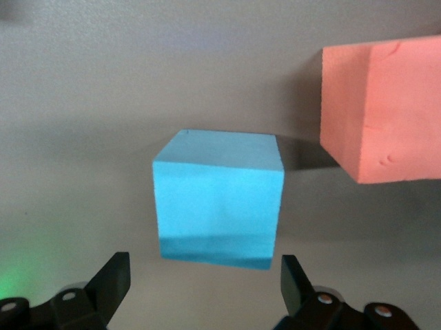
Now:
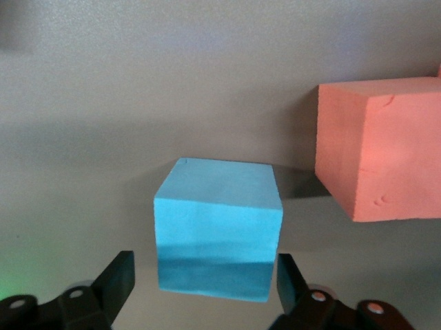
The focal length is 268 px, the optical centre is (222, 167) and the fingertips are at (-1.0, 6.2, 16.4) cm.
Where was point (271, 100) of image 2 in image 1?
[273, 67]
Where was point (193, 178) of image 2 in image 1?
[193, 145]
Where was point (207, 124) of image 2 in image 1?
[208, 94]
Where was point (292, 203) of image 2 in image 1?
[297, 174]
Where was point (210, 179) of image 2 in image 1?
[211, 146]
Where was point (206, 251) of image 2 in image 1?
[207, 216]
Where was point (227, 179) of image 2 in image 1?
[228, 146]
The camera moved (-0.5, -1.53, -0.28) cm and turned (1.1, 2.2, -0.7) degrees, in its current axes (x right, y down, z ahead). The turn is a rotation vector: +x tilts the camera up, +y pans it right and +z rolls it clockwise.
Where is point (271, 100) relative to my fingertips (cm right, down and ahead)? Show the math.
Same point in image 1: (273, 67)
Lens distortion: small
Without the rotation = (273, 67) rotated by (-1.1, -2.2, 0.7) degrees = (263, 74)
Parallax in y = 74 - 100 = -26 px
Pixels from centre = 74 - 167 = -93 px
Depth = (focal length * move down - pixels from centre * move ahead) / parallax = (268 * (-1.53) - (-93) * (-0.28)) / (-26) = (-410.04 - 26.04) / (-26) = -436.08 / (-26) = 16.8 cm
Right of the camera = (x - centre x) * depth / focal length = (271 - 222) * 16.8 / 268 = 3.1 cm
Down from the camera = (y - centre y) * depth / focal length = (100 - 167) * 16.8 / 268 = -4.2 cm
Offset = (right, down, depth) - fingertips = (3.1, -4.2, 16.8) - (-1.0, 6.2, 16.4) = (4.1, -10.4, 0.4) cm
Between the fingers? no
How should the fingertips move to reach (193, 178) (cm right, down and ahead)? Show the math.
Same point in image 1: (193, 145)
Lens distortion: small
Without the rotation = (193, 145) rotated by (-1.1, -2.2, 0.7) degrees = (183, 150)
Parallax in y = 150 - 178 = -28 px
Pixels from centre = 150 - 167 = -17 px
Depth = (focal length * move down - pixels from centre * move ahead) / parallax = (268 * (-1.53) - (-17) * (-0.28)) / (-28) = (-410.04 - 4.76) / (-28) = -414.8 / (-28) = 14.8 cm
Right of the camera = (x - centre x) * depth / focal length = (193 - 222) * 14.8 / 268 = -1.6 cm
Down from the camera = (y - centre y) * depth / focal length = (178 - 167) * 14.8 / 268 = 0.6 cm
Offset = (right, down, depth) - fingertips = (-1.6, 0.6, 14.8) - (-1.0, 6.2, 16.4) = (-0.6, -5.6, -1.6) cm
Between the fingers? no
